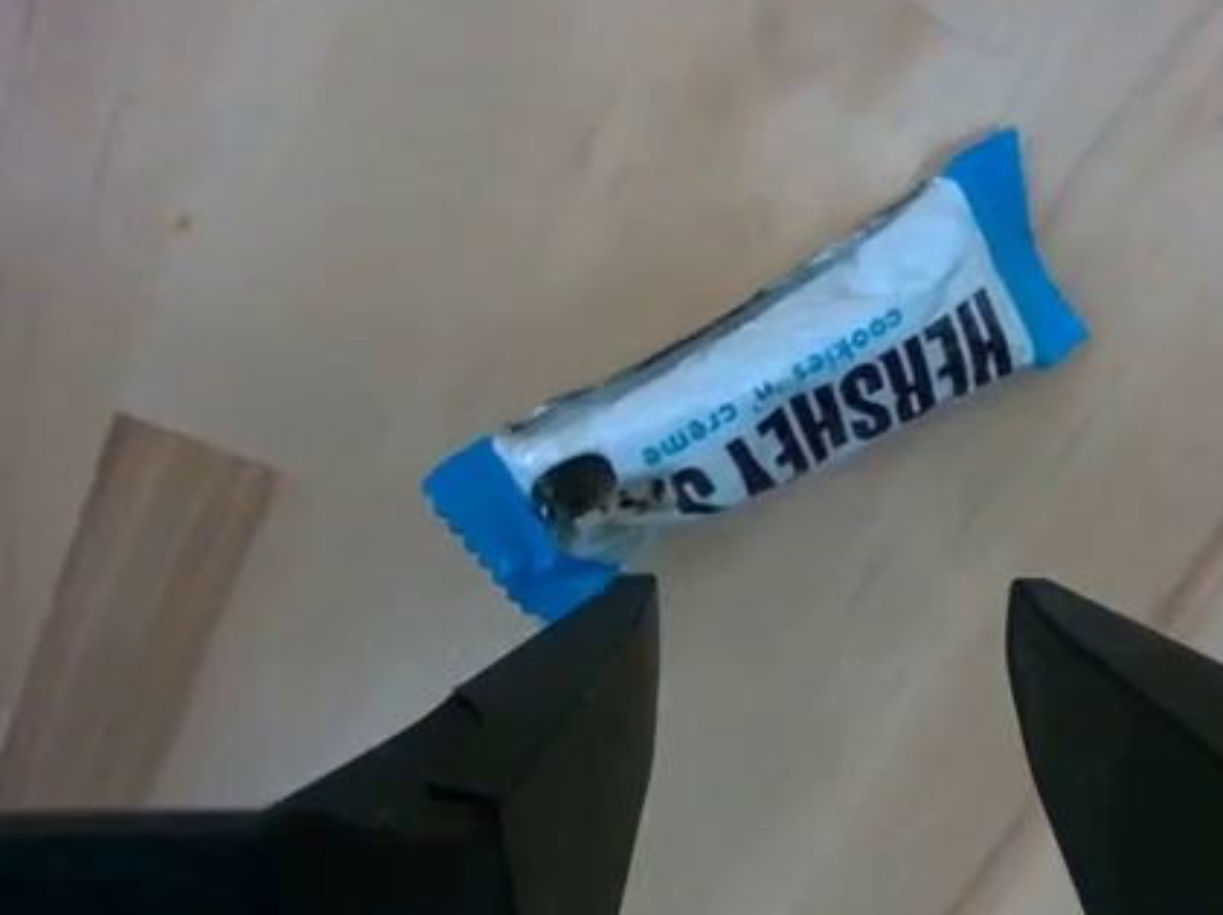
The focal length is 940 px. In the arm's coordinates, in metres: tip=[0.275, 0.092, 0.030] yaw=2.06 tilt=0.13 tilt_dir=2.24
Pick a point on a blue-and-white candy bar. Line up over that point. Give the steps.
Blue-and-white candy bar: at (759, 419)
Spot straight below the gripper: (785, 496)
Error right in the picture: about -0.007 m
Error up in the picture: about 0.019 m
Picture right, in the arm's axes = (cos(yaw), sin(yaw)) = (cos(2.06), sin(2.06)) = (-0.470, 0.883)
Picture up, in the arm's axes = (-sin(yaw), cos(yaw)) = (-0.883, -0.470)
Move = error right * picture right + error up * picture up = -0.007 * (-0.470, 0.883) + 0.019 * (-0.883, -0.470) = (-0.013, -0.015) m
New position = tip + move = (0.275, 0.092) + (-0.013, -0.015) = (0.262, 0.077) m
Length of the move = sqrt((-0.013)^2 + (-0.015)^2) = 0.01985 m
Lined up before the move (within 0.02 m)? 0.01985 < 0.02, so yes
